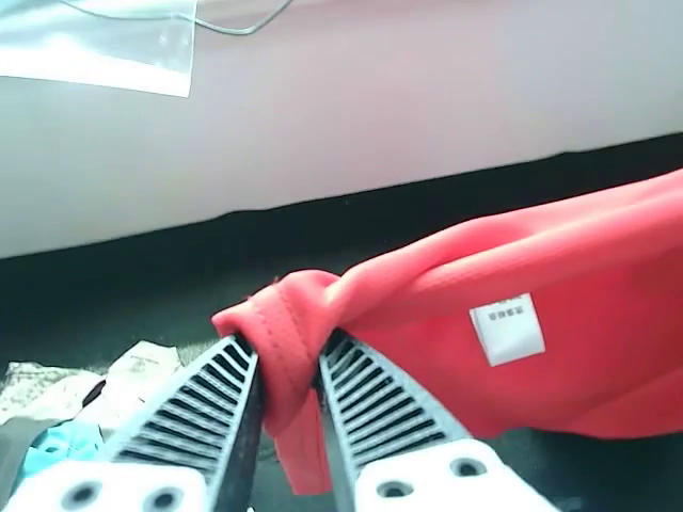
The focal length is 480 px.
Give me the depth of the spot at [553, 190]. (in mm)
575 mm
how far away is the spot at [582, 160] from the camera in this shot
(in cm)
59.8 cm
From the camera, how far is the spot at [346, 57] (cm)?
51.9 cm
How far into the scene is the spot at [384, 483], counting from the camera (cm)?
7.5 cm
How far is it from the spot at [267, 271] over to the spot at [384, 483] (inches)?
19.2 in
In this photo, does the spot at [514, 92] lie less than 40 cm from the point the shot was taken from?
no
